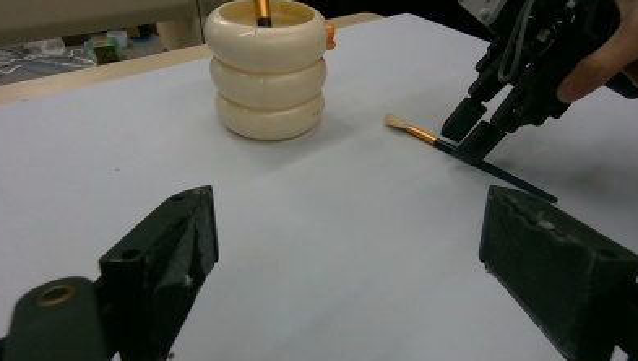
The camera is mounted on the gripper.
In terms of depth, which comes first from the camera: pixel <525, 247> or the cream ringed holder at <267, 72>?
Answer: pixel <525, 247>
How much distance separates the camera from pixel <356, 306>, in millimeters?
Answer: around 205 millimeters
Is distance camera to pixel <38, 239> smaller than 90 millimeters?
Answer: no
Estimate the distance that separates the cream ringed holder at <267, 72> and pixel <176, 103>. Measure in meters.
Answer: around 0.14 meters
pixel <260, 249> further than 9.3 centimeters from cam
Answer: yes
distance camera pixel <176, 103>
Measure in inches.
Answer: around 14 inches
